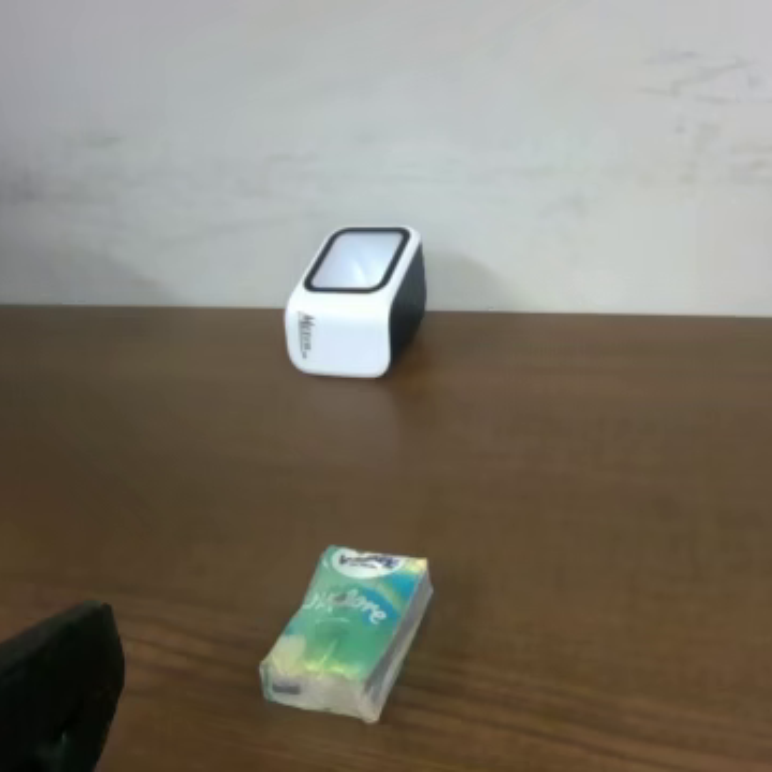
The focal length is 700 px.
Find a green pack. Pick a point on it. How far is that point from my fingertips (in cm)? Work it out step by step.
Where the fingertips would meet: at (453, 639), depth: about 9.5 cm
Green pack: at (329, 665), depth: about 27.6 cm
Ahead = object depth - fingertip depth = 27.6 - 9.5 = 18.1 cm
Right of the fingertips: about -5.0 cm
Down from the fingertips: about 7.8 cm
Straight-line distance = sqrt(ahead^2 + right^2 + down^2) = sqrt(18.1^2 + (-5.0)^2 + 7.8^2) = 20.3 cm
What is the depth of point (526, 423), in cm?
47.5
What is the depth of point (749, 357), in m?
0.530
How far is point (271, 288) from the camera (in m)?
0.710
